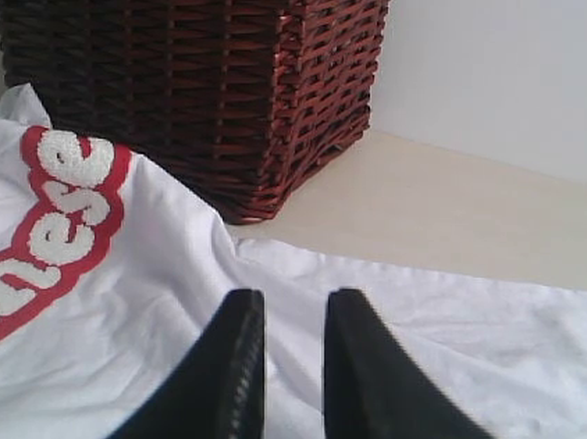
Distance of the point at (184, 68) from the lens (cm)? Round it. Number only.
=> 46
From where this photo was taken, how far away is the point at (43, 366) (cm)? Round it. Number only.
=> 36
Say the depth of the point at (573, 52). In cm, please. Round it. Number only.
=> 59
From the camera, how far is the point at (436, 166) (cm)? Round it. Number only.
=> 65
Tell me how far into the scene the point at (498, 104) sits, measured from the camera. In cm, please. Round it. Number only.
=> 64
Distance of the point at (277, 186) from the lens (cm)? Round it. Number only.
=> 51
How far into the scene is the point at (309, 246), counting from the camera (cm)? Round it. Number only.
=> 52
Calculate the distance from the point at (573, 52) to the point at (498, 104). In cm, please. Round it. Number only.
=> 8
